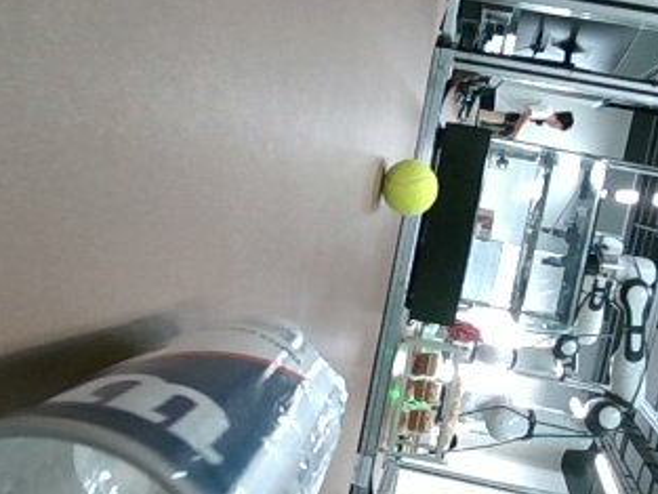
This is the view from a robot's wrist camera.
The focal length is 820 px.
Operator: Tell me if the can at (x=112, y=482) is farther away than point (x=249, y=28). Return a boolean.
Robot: false
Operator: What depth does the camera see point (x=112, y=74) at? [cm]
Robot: 23.8cm
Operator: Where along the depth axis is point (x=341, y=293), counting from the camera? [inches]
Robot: 33.0in
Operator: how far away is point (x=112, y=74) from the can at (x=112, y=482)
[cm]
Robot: 11.4cm
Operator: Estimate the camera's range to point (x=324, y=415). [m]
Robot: 0.241m
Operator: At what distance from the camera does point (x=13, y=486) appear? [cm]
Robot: 19.4cm
